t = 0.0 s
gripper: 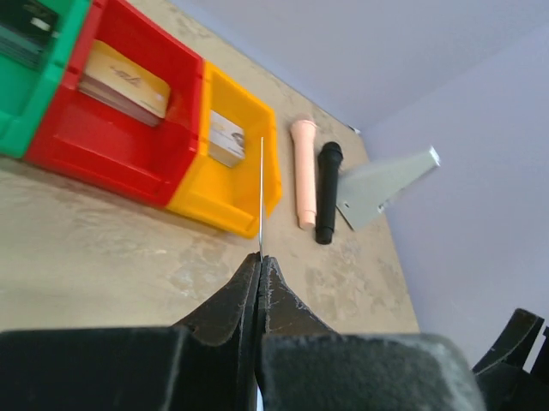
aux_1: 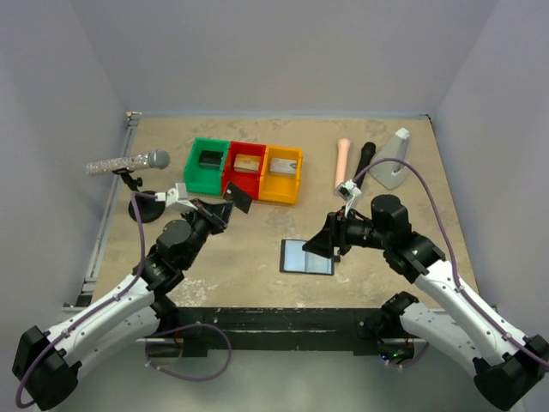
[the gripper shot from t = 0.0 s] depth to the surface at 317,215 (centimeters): 59
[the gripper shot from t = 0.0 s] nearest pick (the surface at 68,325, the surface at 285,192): surface at 68,325
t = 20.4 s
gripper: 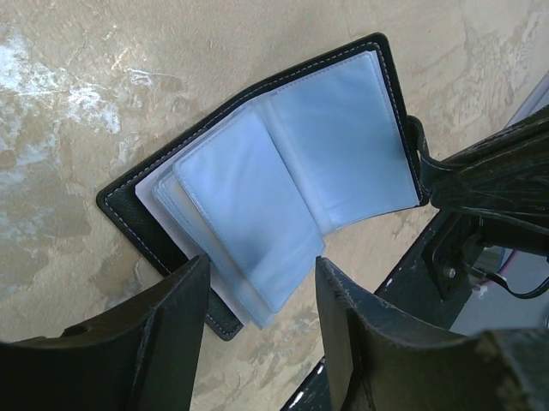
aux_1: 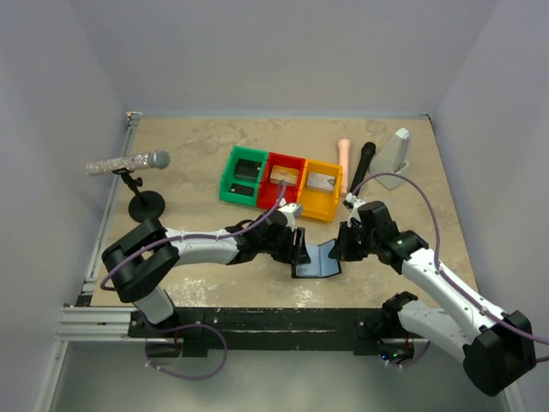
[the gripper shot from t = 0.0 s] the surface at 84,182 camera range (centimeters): 31
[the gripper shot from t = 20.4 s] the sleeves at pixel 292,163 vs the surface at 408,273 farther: surface at 408,273
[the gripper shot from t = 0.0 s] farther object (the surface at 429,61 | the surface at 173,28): surface at 429,61
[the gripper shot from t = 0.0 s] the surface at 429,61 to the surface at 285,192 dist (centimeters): 51
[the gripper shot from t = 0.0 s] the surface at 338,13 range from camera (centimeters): 62
